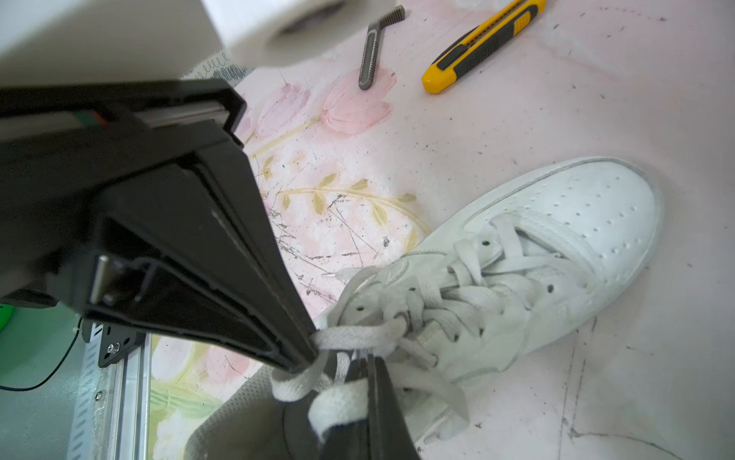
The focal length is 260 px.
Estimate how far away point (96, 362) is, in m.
0.348
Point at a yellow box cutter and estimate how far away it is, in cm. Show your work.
Pixel: (478, 43)
Endpoints: (473, 29), (491, 53)
Span in pixels = √((491 - 473)² + (53 - 29)²) = 30 px
Actual span ≈ 3.2 cm
Distance = focal length × actual span / span in pixels = 260 × 3.2 / 30 = 27.7 cm
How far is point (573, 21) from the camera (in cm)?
24.7
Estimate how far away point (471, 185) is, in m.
0.229
